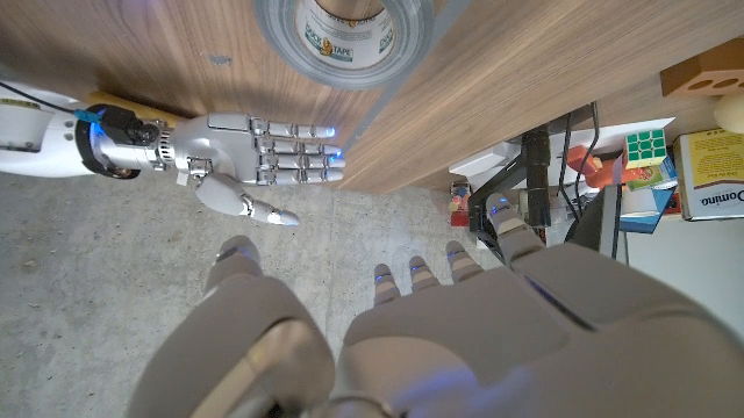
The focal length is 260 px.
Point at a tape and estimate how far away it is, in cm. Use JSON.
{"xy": [345, 35], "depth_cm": 24.6}
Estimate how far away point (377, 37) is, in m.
0.24
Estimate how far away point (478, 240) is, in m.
1.12
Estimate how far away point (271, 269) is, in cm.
78.5
